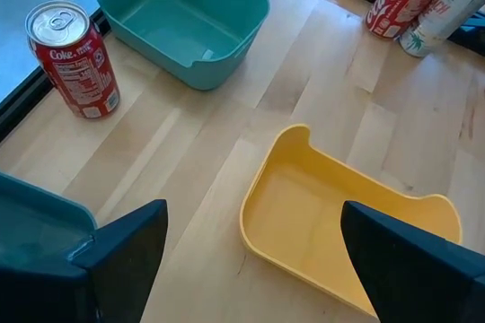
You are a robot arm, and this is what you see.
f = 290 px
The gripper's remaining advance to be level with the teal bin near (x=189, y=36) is 14.6 inches.
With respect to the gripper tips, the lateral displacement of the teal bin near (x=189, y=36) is 2.2 inches to the left.
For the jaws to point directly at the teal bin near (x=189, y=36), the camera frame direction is up.
